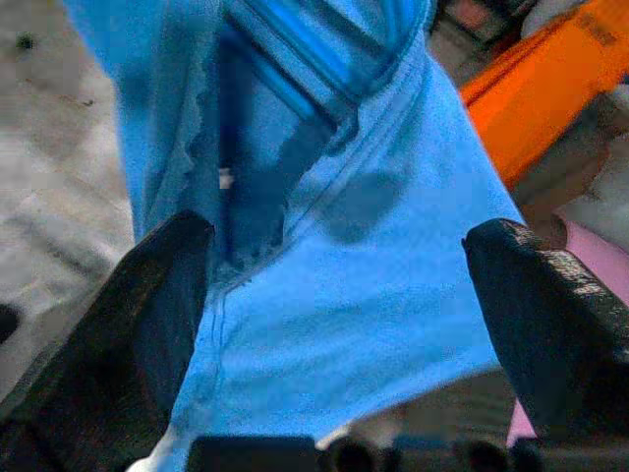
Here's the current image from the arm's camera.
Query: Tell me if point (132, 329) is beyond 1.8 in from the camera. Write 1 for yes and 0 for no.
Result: 1
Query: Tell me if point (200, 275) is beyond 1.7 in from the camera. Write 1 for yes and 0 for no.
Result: 1
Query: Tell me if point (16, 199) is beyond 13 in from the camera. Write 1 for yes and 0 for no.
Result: 1
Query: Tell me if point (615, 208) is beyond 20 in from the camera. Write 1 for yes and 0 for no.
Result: 1
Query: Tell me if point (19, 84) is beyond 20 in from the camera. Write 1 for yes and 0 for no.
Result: 1
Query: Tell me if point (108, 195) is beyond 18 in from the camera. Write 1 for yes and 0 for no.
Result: 1
